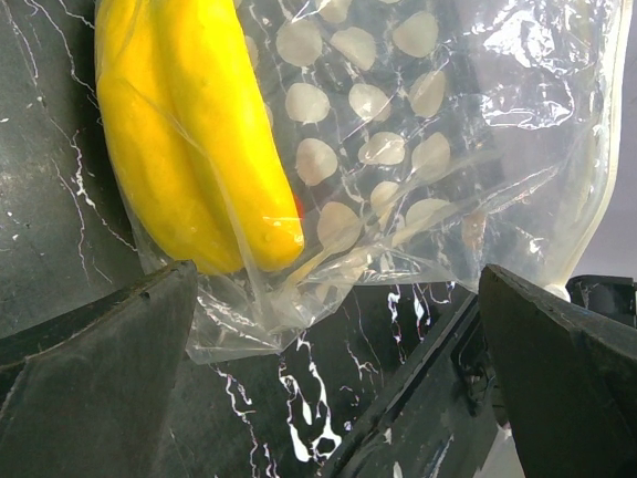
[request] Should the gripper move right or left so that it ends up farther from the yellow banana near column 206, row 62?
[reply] right
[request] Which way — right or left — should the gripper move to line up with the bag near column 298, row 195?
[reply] left
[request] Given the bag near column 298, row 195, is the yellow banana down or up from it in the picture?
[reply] up
